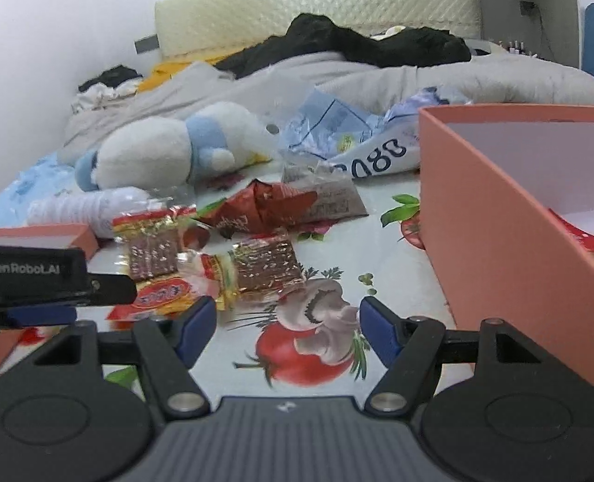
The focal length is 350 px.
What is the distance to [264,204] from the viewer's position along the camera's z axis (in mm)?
319

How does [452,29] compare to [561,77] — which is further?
[452,29]

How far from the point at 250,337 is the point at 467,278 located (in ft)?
0.48

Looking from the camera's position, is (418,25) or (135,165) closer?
(135,165)

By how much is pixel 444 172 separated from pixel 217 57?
5.672 ft

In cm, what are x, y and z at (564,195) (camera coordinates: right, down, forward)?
(27.1, -4.1, 27.0)

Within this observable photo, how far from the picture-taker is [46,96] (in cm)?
130.1

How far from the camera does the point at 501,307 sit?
0.454 ft

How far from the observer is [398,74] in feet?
1.85

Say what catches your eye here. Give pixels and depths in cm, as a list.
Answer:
- orange box (515, 258): 12.3 cm
- grey blanket (376, 73): 56.6 cm
- small brown packet (267, 265): 28.6 cm

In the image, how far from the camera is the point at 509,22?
1.39 metres

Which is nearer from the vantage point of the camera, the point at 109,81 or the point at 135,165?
the point at 135,165

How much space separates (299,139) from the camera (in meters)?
0.44

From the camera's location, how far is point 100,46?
168.4cm

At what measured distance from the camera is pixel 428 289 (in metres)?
0.25

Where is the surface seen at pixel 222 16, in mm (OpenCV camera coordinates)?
(-393, -1193, 1527)

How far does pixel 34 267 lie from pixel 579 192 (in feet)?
1.42

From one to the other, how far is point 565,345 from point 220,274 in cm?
25.3
